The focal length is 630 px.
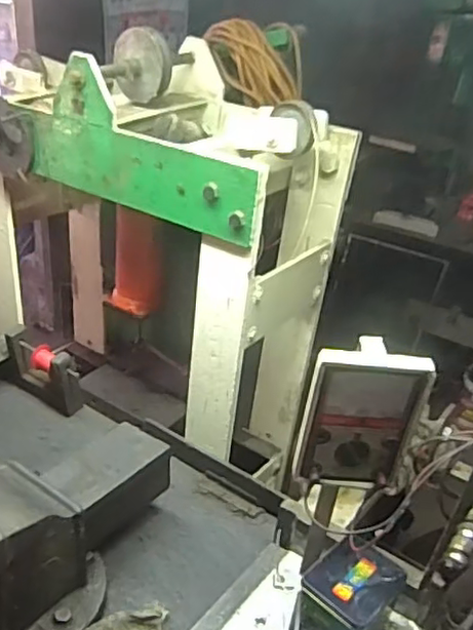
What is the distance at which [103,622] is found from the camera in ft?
2.68

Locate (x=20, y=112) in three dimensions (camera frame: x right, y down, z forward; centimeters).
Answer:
(-42.6, -38.7, 126.8)

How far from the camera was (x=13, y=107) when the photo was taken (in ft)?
4.15

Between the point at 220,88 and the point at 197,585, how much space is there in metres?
1.01

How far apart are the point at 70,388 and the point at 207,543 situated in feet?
1.41

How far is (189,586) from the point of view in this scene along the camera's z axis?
93.7 cm

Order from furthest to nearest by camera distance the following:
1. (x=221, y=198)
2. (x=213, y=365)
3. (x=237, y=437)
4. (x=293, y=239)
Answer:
(x=237, y=437), (x=293, y=239), (x=213, y=365), (x=221, y=198)

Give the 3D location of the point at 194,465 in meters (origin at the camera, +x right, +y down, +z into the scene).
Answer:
(-0.079, 0.282, 1.147)

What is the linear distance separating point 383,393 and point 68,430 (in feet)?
2.41

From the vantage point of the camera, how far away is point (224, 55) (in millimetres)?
1406

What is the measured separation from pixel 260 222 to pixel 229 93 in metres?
0.45

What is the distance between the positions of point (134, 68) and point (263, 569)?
3.125 feet

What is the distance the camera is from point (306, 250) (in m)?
1.36

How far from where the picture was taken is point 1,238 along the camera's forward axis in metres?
1.50

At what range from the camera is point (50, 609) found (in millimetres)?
809

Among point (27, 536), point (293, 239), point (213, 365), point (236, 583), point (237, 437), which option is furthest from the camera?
point (237, 437)

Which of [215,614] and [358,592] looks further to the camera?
[215,614]

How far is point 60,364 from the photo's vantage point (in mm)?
1208

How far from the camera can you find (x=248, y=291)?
112.4cm

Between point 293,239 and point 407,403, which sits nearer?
point 407,403

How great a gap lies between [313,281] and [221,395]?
1.064 feet

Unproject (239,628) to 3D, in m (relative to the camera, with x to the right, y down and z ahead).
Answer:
(0.007, 0.446, 0.842)

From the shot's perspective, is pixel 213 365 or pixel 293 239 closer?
pixel 213 365
